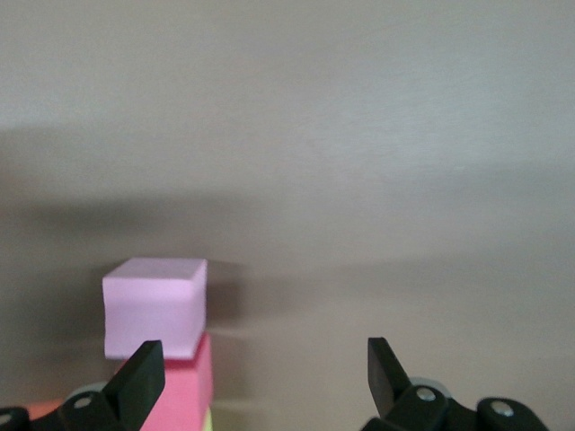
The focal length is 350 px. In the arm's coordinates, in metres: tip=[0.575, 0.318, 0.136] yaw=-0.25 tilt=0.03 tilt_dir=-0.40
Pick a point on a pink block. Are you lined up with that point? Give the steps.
Pink block: pixel (154, 296)
Where the gripper would land: (270, 265)
Offset right in the image ≈ -0.081 m
Offset up in the image ≈ -0.005 m
Image right, in the arm's axes = (cos(yaw), sin(yaw)) = (cos(-0.25), sin(-0.25)) = (0.969, -0.247)
Image up, in the arm's axes = (-sin(yaw), cos(yaw)) = (0.247, 0.969)
Move = offset right · image right + offset up · image up = -0.081 · (0.969, -0.247) + (-0.005) · (0.247, 0.969) = (-0.080, 0.015) m
Goal = tip + move = (0.575, 0.318) + (-0.080, 0.015) = (0.495, 0.333) m
Distance to move = √((-0.080)² + 0.015²) = 0.081 m
Lined up (within 0.02 m)? 0.081 ≥ 0.02, so no
